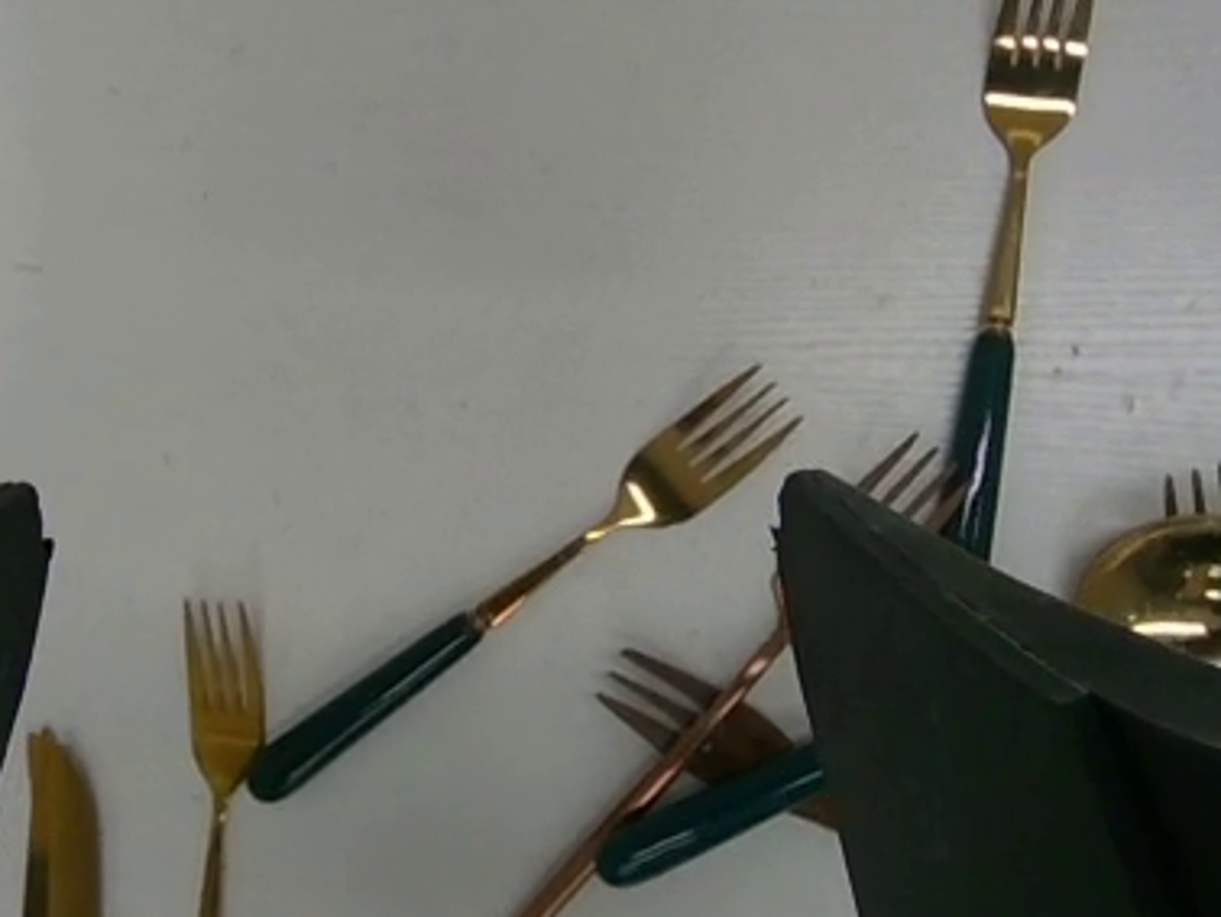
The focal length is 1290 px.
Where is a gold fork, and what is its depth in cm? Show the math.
Pixel: (688, 468)
Opposite edges: (256, 796), (776, 399)
Apparent size = √((776 − 256)² + (796 − 399)²) = 654 px
True size ≈ 18.6 cm
Depth = focal length × true size / apparent size = 1290 × 18.6 / 654 = 36.7 cm
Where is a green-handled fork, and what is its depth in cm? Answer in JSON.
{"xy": [1041, 40], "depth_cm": 34.7}
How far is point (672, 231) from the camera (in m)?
0.37
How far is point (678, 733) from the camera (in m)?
0.35
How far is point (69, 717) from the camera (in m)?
0.40
